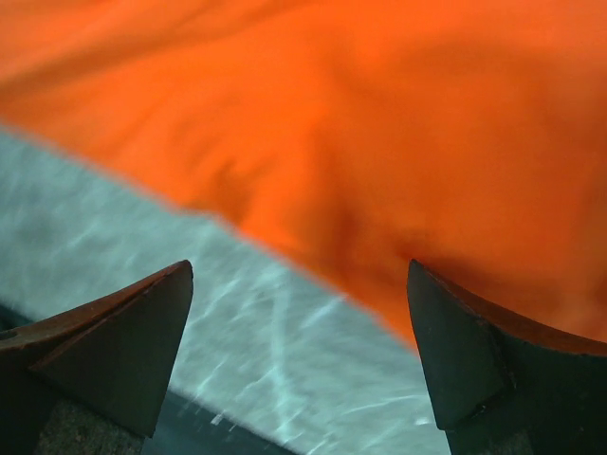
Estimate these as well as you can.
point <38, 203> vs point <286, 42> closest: Point <286, 42>
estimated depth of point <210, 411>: 27.1 cm
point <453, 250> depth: 16.4 cm
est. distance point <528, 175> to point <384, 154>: 5.7 cm
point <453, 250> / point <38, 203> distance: 27.7 cm
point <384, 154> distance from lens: 16.2 cm
